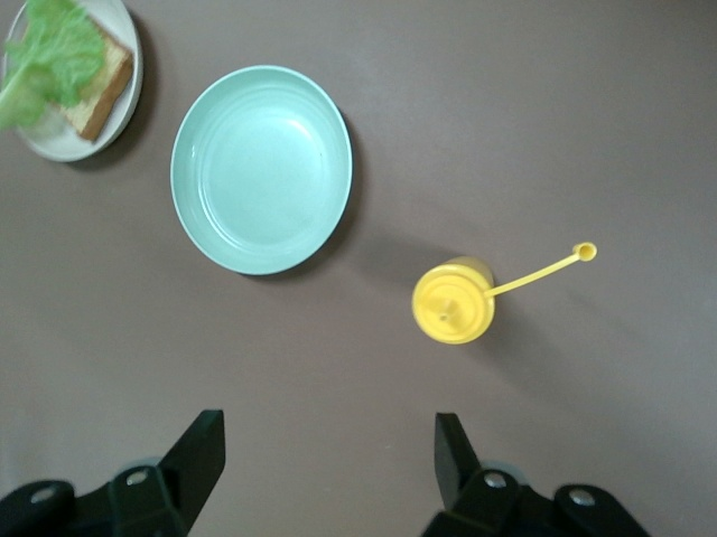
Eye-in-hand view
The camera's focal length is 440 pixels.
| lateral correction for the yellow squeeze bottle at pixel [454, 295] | right |
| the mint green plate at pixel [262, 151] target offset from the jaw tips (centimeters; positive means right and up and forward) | [-8.6, 14.7, 29.2] |
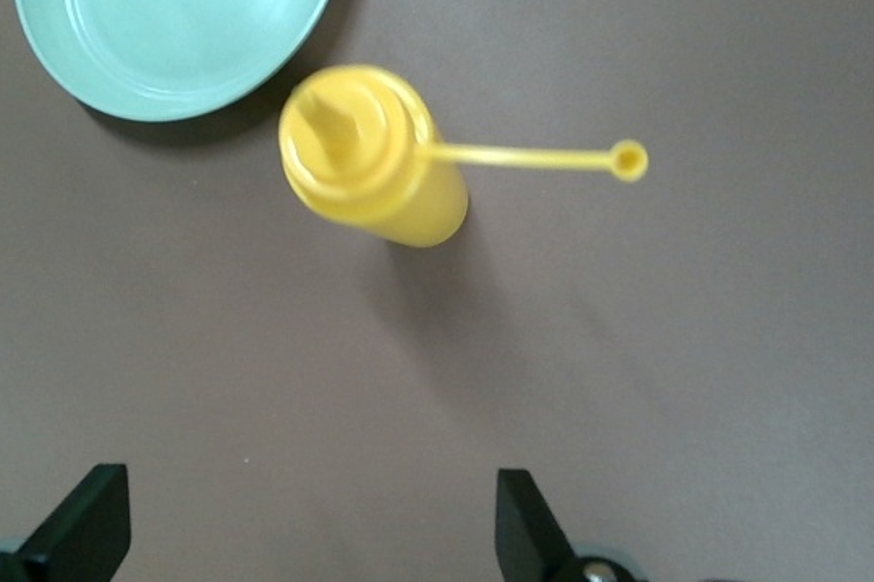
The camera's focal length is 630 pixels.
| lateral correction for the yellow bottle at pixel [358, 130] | right |
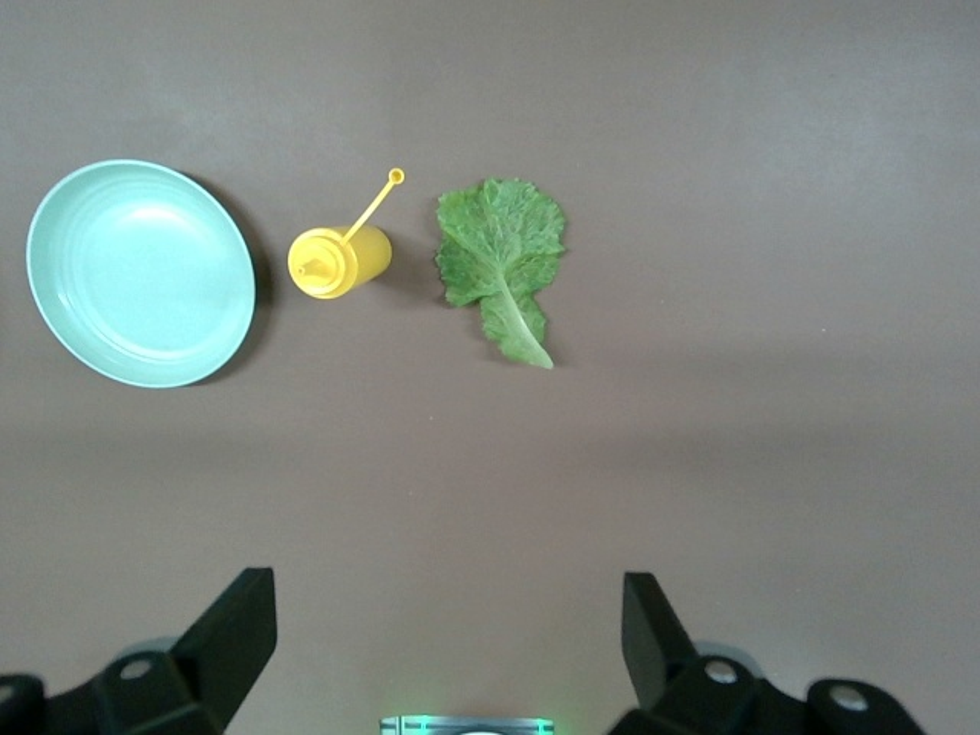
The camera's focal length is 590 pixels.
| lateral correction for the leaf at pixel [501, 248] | right |
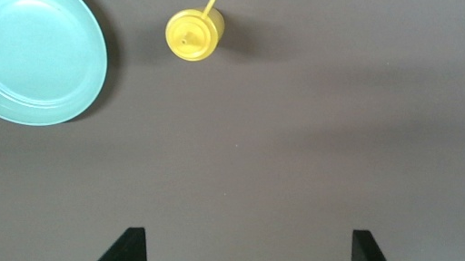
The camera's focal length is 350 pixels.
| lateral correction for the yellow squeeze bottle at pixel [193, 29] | left |
